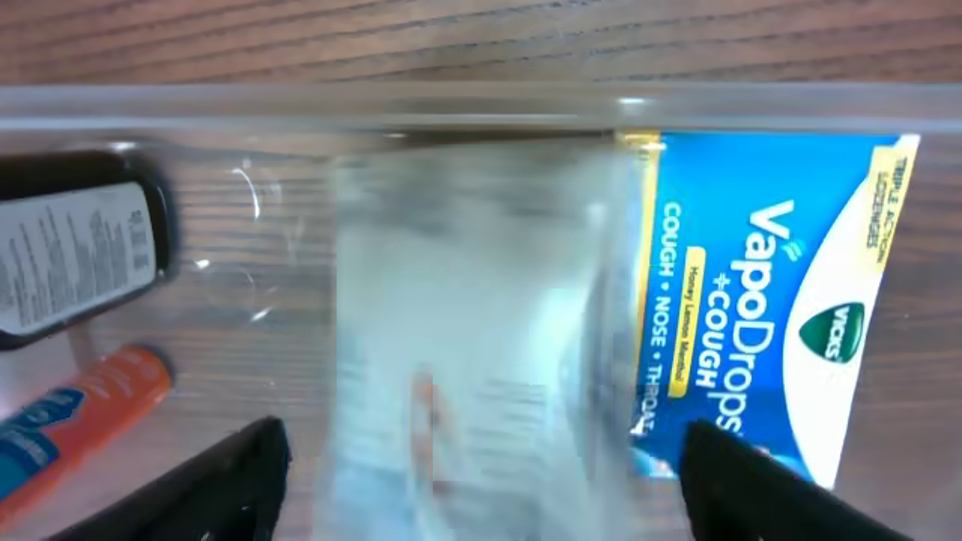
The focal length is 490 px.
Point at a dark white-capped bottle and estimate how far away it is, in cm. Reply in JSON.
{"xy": [75, 239], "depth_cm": 14.5}
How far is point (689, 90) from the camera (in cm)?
15.8
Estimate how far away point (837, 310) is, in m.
0.14
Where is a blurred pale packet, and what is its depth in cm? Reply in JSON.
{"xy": [468, 301], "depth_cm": 14.0}
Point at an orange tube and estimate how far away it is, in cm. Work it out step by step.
Position in the image: (83, 406)
Edge pixels: (42, 397), (89, 454)
Size in pixels = sqrt((89 - 42)^2 + (454 - 397)^2) = 74 px
Actual size: about 2.5 cm
Depth = focal length * actual size / size in pixels = 490 * 2.5 / 74 = 16.6 cm
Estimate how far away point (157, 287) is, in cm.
19.1
